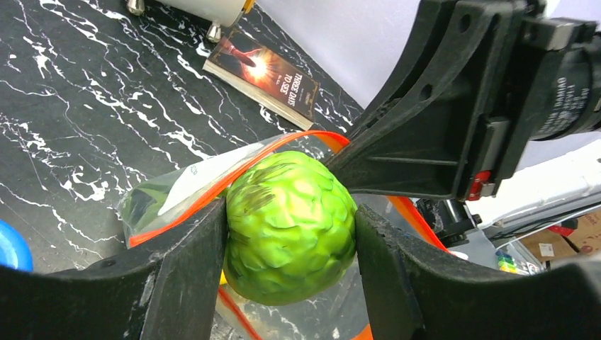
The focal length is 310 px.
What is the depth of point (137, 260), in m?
0.081
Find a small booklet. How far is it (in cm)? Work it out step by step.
Pixel: (249, 66)
Edge pixels: (217, 46), (313, 105)
Span in the image = sqrt((313 - 217)^2 + (105 - 46)^2) = 113 px
Physical span: about 20.2 cm
Distance = focal length * physical span / span in the image = 310 * 20.2 / 113 = 55.4 cm
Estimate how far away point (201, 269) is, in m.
0.114
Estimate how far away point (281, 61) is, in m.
0.612
